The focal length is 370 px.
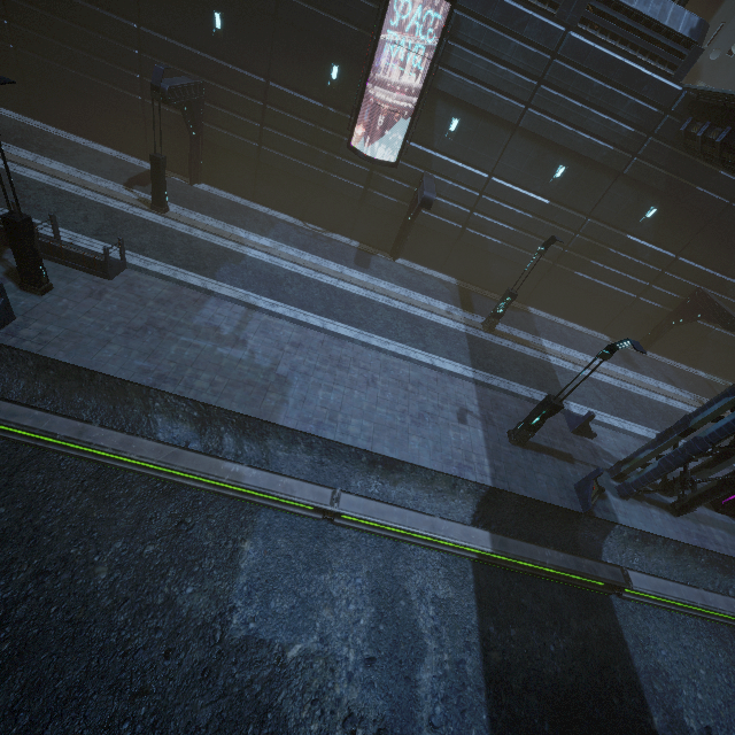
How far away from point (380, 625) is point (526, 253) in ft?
66.7

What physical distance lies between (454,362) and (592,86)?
13.8 meters

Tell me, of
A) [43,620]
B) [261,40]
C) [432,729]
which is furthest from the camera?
[261,40]

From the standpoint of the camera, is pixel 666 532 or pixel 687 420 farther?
pixel 666 532

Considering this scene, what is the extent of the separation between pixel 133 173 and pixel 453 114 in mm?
16561

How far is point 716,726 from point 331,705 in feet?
36.8

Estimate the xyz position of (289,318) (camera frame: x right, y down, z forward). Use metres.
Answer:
(-3.18, -2.00, 15.09)

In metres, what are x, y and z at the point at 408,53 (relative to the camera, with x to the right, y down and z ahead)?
(1.85, -14.29, 16.72)

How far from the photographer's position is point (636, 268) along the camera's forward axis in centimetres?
2167

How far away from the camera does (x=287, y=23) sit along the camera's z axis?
16297 millimetres

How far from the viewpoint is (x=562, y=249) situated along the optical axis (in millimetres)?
21406

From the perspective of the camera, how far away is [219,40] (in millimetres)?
16922

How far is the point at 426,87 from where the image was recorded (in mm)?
17297

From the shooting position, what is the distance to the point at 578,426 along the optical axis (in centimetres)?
1566

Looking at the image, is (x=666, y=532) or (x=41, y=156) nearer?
(x=666, y=532)

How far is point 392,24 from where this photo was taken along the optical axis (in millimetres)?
15836

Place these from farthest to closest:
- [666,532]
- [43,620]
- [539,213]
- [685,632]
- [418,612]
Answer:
[539,213] > [666,532] > [685,632] > [418,612] > [43,620]

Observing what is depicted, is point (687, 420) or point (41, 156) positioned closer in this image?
point (687, 420)

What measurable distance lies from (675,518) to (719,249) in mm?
16144

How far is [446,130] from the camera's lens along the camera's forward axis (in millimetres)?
18328

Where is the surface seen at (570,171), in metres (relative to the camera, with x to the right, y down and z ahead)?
(10.46, -10.11, 18.97)

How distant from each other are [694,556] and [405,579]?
11664 millimetres

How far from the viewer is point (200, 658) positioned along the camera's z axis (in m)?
7.84
